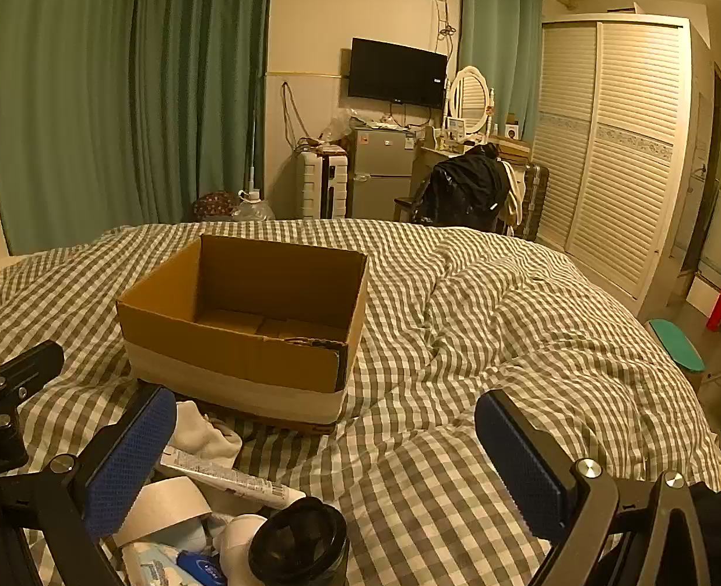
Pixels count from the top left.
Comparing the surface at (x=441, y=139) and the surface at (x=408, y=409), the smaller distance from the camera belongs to the surface at (x=408, y=409).
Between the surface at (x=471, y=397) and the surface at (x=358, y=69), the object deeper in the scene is the surface at (x=358, y=69).
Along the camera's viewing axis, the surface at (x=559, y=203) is 2603 millimetres out.
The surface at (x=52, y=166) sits 936 millimetres from the camera.
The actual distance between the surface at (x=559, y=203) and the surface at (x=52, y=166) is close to 3308 millimetres.
